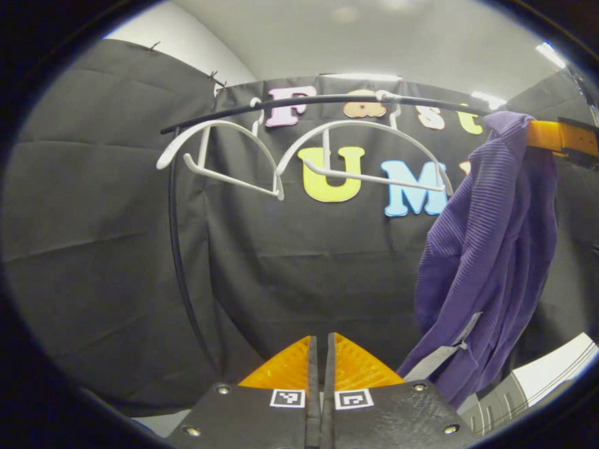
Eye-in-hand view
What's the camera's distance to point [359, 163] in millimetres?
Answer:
1004mm
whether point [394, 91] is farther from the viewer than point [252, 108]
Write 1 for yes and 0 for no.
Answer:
1
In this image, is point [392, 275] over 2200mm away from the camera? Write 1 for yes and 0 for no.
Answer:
0
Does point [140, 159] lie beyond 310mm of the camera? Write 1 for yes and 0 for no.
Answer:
1
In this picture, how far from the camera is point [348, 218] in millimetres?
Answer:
937mm
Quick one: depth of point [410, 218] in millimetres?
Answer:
891mm
